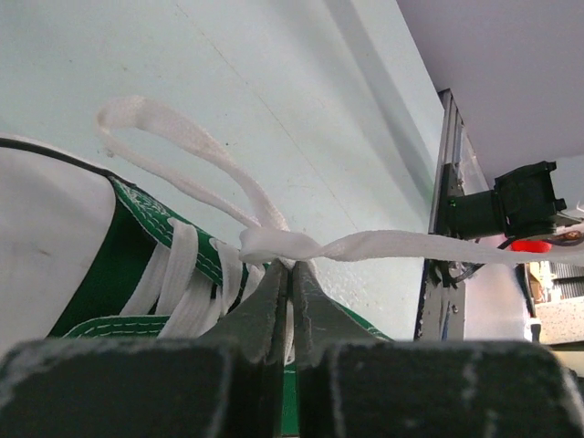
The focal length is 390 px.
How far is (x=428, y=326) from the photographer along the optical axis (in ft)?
1.406

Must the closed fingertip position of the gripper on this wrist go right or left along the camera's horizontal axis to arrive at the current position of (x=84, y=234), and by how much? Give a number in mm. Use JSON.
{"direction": "left", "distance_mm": 68}

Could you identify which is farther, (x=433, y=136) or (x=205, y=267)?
(x=433, y=136)

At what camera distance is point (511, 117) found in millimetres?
737

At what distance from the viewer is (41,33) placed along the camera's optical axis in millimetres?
167

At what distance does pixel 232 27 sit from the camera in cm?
26.9

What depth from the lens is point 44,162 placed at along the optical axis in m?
0.130

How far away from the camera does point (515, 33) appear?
636 mm

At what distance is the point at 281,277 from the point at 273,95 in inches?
7.99

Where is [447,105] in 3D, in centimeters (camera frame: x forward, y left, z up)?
(71.8, -28.7, 20.9)

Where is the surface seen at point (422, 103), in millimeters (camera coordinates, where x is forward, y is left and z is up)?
(590, -197, 175)

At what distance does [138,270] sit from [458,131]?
72.0cm

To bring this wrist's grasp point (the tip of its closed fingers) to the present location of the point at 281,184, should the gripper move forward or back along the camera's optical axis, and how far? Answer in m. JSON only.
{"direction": "forward", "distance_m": 0.127}

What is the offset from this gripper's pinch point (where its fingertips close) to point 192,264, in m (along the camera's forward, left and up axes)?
(-0.010, 0.034, 0.002)

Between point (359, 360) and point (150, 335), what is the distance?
114mm

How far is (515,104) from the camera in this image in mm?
717

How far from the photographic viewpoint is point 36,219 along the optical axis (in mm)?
124

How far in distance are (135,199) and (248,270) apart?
5.0 centimetres

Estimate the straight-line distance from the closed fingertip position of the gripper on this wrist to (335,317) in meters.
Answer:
0.061

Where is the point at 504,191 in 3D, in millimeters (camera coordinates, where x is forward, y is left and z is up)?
(488, -267, 35)

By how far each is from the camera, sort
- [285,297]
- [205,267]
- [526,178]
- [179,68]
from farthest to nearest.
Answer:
[526,178] → [179,68] → [205,267] → [285,297]

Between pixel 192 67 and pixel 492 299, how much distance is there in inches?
25.37

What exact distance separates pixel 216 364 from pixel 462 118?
84.4 centimetres

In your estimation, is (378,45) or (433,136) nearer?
(378,45)

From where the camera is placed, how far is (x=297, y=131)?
0.306m

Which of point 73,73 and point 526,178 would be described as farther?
point 526,178

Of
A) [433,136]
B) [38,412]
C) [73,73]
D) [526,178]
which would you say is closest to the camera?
[38,412]
